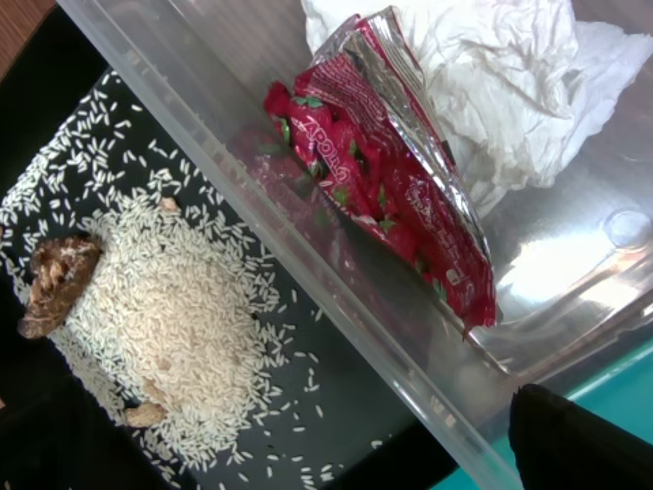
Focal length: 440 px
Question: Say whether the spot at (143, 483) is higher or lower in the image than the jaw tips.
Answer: Lower

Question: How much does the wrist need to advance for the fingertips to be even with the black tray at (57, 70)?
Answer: 6.8 in

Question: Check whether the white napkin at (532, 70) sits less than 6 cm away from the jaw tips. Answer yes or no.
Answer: No

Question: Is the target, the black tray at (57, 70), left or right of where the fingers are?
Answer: Left

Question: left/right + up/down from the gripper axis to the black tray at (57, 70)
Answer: 5.0 in left and 2.1 in up

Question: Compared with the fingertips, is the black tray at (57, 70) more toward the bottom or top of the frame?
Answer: Top

